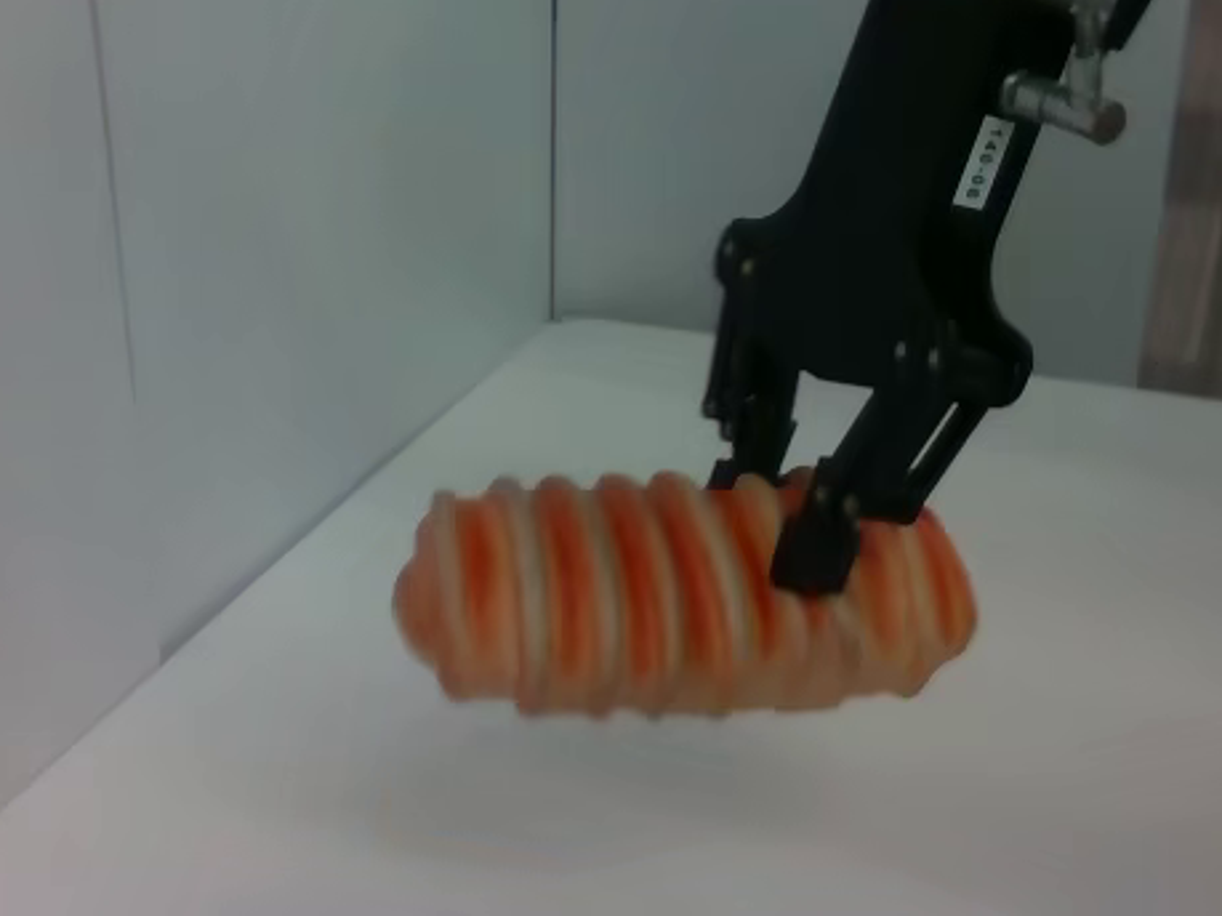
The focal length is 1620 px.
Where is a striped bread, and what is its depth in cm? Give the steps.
Position in the image: (685, 592)
Endpoints: (681, 474), (686, 714)
Size in the image = √((686 − 681)² + (714 − 474)²) = 240 px
Real size ≈ 6.4 cm
Depth = focal length × real size / size in the image = 1620 × 6.4 / 240 = 43.2 cm
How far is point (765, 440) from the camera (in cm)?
44.6
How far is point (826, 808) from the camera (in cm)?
54.4
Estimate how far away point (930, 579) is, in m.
0.43
